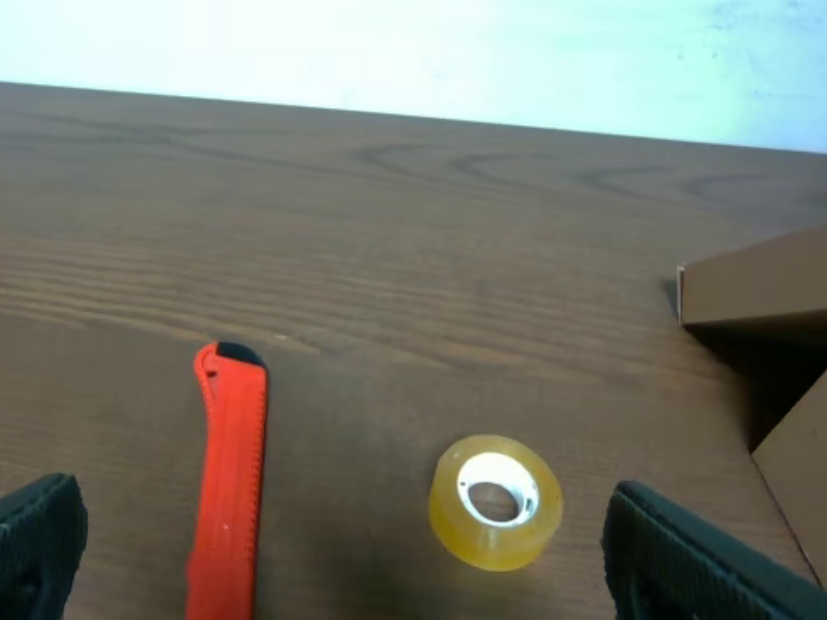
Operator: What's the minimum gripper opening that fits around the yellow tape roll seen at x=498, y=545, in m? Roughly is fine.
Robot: That'd be about 0.05 metres.
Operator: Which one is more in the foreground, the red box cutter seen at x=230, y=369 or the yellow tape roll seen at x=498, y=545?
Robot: That would be the yellow tape roll.
